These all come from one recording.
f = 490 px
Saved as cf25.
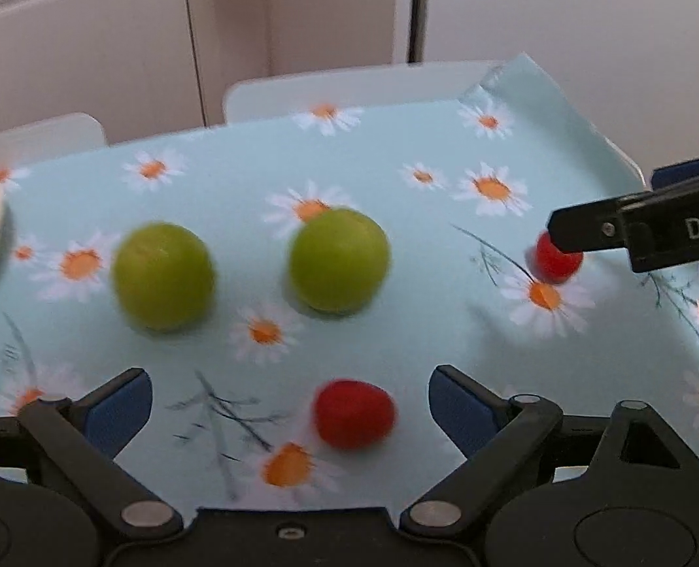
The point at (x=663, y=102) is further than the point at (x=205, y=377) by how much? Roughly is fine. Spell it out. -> forty-one centimetres
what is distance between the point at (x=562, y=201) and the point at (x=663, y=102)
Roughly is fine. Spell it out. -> fifty-two centimetres
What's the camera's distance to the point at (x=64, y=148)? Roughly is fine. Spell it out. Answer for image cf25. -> thirty-four centimetres
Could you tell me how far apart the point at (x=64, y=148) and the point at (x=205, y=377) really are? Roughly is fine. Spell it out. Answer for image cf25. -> twenty-six centimetres
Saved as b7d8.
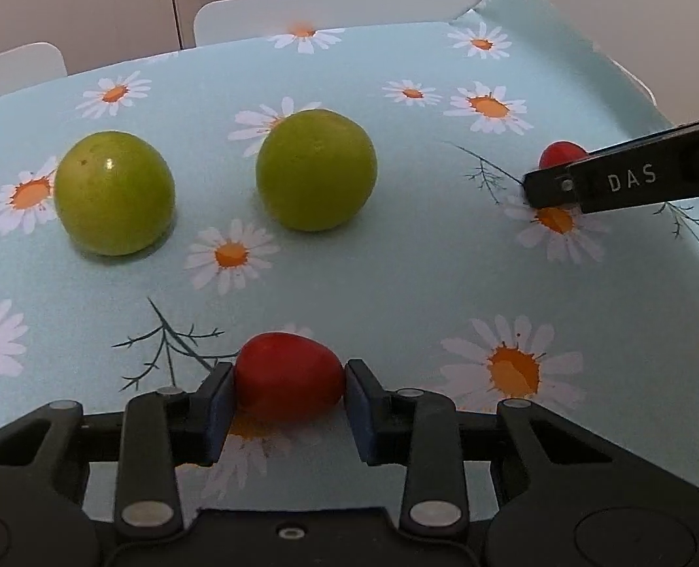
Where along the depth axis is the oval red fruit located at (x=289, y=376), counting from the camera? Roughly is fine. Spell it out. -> fourteen centimetres
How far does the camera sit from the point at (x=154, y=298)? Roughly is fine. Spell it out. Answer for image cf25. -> twenty-two centimetres
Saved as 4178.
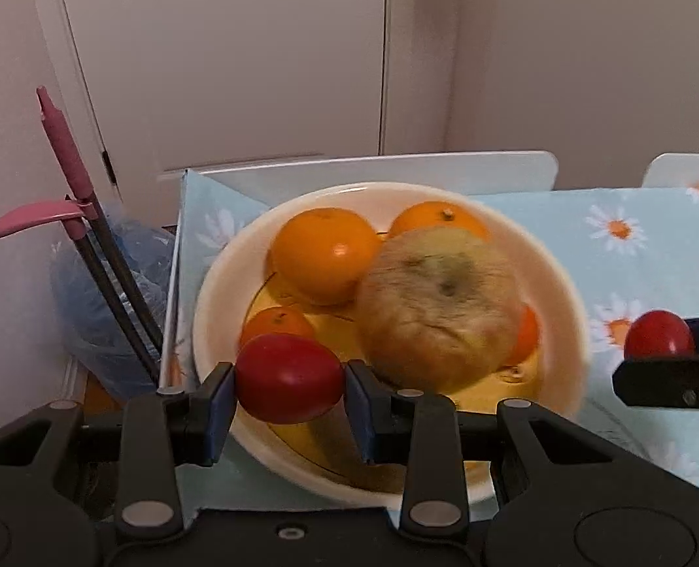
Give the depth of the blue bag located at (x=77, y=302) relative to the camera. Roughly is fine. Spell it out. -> eighty centimetres
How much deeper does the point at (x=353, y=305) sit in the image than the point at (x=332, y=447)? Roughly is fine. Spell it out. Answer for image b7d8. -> four centimetres
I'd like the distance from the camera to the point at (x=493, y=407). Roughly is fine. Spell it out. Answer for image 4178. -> twenty-three centimetres
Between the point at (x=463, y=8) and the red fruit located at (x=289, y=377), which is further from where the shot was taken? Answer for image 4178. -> the point at (x=463, y=8)
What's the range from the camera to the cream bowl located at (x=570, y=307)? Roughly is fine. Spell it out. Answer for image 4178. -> twenty-four centimetres
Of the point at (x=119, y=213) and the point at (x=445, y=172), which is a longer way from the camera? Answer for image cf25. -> the point at (x=445, y=172)
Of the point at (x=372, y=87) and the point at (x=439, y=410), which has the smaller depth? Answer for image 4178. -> the point at (x=439, y=410)
